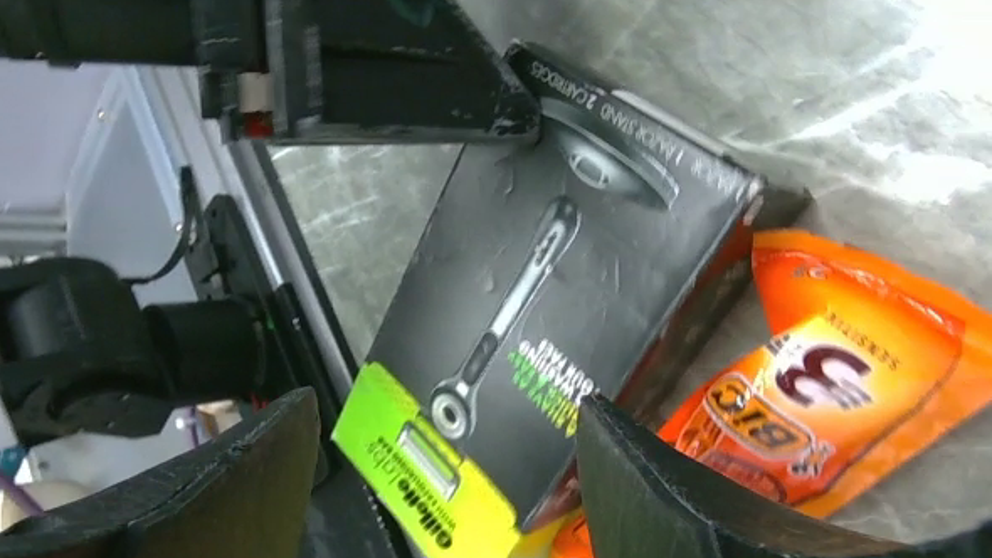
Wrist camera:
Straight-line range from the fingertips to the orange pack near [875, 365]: 4.5 inches.
